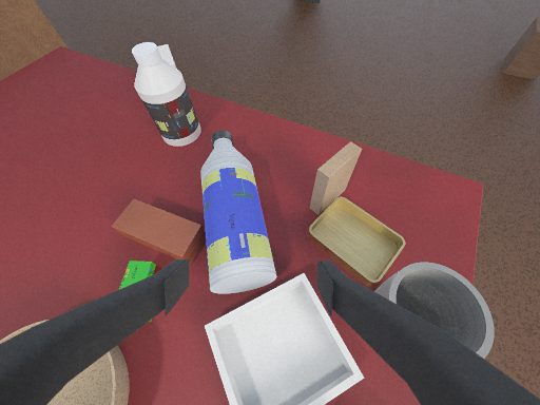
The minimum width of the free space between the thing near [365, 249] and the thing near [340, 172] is 0.2 in.
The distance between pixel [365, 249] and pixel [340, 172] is 4.0 in.
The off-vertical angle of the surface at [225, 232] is 76 deg.
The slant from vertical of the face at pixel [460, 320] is 2 deg.
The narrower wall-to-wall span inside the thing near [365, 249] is 2.5 in.
